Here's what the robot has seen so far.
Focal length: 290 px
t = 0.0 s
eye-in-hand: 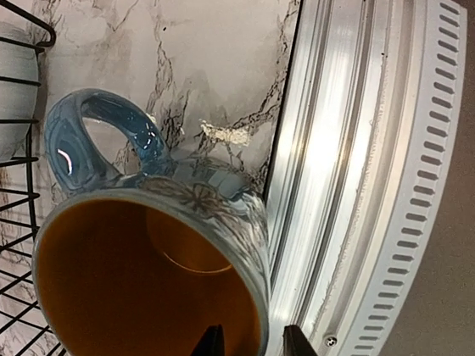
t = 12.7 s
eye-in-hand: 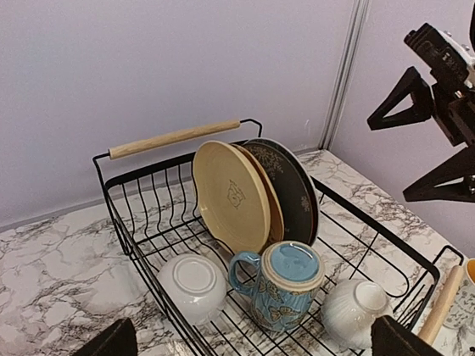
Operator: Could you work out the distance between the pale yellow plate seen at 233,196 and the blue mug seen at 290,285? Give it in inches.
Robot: About 7.8 inches.
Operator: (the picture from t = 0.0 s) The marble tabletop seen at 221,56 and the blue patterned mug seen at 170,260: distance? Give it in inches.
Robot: About 5.4 inches.
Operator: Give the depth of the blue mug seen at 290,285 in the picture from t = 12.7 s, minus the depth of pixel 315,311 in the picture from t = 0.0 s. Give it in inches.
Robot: 4.8 inches.
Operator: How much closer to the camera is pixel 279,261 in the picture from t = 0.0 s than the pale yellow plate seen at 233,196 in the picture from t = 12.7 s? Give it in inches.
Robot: 11.2 inches.
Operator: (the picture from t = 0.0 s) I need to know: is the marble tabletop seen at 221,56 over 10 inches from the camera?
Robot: No.
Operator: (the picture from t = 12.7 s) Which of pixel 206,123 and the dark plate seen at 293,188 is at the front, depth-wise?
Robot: The dark plate seen at 293,188.
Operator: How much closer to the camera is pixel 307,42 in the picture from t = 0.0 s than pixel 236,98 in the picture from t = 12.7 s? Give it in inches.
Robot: 20.5 inches.
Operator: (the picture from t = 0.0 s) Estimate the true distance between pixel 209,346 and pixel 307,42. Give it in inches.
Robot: About 6.8 inches.
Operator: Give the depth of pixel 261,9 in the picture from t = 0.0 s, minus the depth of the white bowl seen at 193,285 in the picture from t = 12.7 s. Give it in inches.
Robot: -7.7 inches.
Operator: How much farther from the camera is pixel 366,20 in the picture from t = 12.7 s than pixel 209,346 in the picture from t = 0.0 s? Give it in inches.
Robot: 25.1 inches.
